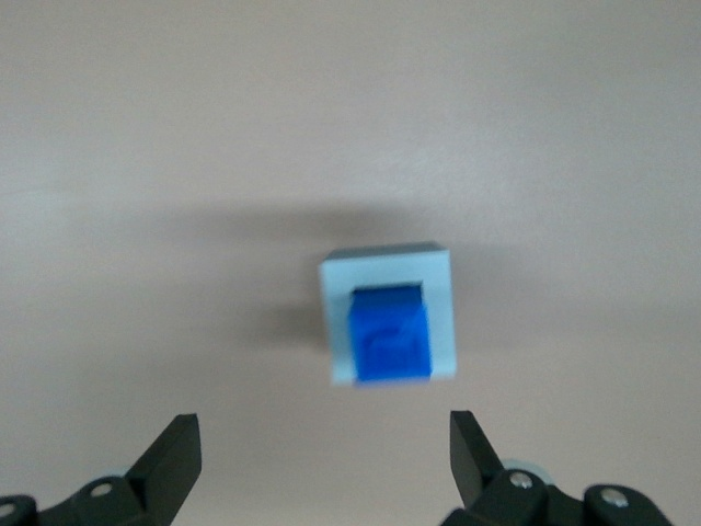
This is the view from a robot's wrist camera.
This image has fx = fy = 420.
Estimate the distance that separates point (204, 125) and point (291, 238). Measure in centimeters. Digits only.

12.5

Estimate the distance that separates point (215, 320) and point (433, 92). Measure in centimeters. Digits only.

27.9

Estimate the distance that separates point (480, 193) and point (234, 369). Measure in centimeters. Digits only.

27.3

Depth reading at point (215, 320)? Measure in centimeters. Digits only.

38.9

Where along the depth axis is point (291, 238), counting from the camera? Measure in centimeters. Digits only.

37.7

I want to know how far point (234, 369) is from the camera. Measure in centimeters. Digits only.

39.3

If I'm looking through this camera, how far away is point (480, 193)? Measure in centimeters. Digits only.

36.1

